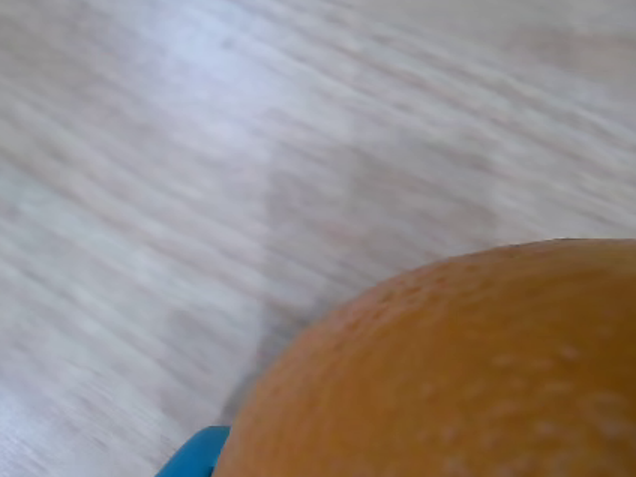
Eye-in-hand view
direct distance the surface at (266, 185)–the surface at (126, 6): 7.8 centimeters
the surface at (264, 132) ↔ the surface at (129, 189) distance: 4.4 centimeters
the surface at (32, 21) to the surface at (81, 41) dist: 2.0 centimeters
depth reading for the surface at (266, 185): 15.8 centimeters
